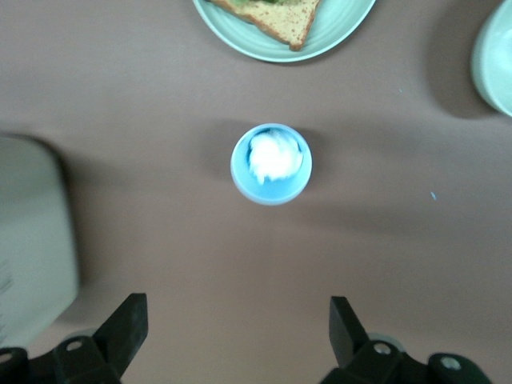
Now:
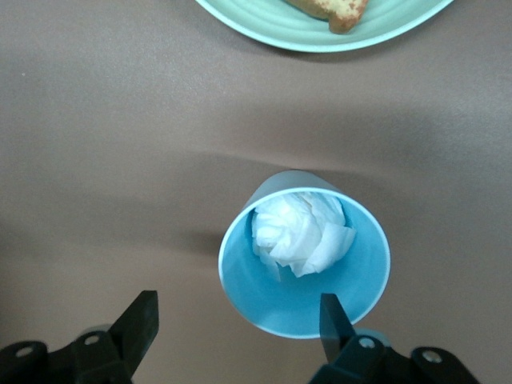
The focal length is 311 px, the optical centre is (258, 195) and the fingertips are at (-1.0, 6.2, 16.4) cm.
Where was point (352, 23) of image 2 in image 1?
[298, 47]
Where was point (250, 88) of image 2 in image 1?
[248, 81]
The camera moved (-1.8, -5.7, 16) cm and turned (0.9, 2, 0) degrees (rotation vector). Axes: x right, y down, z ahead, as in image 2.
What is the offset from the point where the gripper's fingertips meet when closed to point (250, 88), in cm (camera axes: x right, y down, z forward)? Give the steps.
Match in image 1: (248, 81)
Lens distortion: small, but there's too little parallax to triangulate reliably
Depth ≈ 19.8 cm
Right of the camera = (x - centre x) * depth / focal length = (250 - 258) * 19.8 / 311 = -0.5 cm
Down from the camera = (y - centre y) * depth / focal length = (88 - 195) * 19.8 / 311 = -6.8 cm
From the fingertips = (right, down, depth) - fingertips = (-0.5, -6.8, 19.8) - (-1.0, 6.2, 16.4) = (0.5, -13.0, 3.4) cm
Would closing now pinch that exact spot? no
